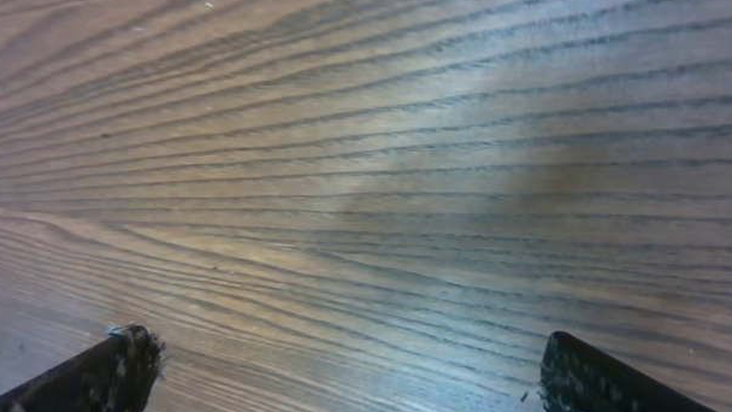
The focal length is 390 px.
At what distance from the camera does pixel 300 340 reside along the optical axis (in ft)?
0.645

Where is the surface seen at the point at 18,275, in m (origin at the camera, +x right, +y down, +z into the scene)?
(-0.259, 0.052, 0.281)

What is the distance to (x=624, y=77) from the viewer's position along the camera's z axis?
0.125 metres

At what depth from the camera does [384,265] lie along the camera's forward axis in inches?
6.70

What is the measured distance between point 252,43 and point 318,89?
0.038m

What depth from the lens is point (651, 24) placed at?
12.0 centimetres

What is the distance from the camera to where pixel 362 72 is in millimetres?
155

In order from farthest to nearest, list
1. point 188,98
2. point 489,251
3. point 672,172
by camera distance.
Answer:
point 188,98
point 489,251
point 672,172

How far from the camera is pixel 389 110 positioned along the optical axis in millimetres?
154

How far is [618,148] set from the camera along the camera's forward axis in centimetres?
13.0

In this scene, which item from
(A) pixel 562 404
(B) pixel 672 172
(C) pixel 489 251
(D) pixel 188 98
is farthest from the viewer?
(D) pixel 188 98

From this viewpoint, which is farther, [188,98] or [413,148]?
[188,98]

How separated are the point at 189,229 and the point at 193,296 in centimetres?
4.1

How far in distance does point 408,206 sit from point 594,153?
6.8 cm

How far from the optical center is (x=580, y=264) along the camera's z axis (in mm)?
142

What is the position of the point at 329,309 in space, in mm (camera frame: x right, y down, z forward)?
(-18, 49, 186)

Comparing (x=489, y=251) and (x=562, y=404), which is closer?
(x=562, y=404)

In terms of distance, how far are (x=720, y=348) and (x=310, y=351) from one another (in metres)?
0.161

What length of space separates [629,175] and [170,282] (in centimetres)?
22.7

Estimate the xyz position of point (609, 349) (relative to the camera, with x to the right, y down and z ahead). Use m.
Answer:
(0.089, 0.053, 0.145)

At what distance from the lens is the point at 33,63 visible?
0.733 feet

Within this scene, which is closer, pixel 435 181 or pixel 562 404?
pixel 562 404

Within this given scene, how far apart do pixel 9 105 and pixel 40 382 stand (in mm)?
264
